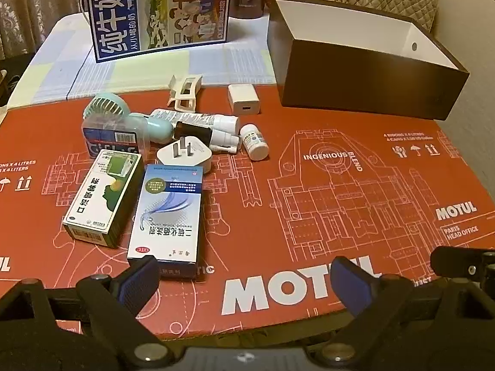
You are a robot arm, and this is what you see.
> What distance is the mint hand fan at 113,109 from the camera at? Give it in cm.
Somewhere near 39.0 centimetres.
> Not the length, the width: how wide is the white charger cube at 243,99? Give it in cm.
The white charger cube at 243,99: about 4.6 centimetres.
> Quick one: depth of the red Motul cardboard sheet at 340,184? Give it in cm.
Roughly 40.4 centimetres.
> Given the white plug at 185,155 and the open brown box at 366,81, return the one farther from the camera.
That would be the open brown box.
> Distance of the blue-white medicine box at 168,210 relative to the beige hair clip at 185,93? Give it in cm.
The distance is about 22.7 centimetres.
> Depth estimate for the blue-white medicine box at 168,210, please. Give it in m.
Roughly 0.307 metres.
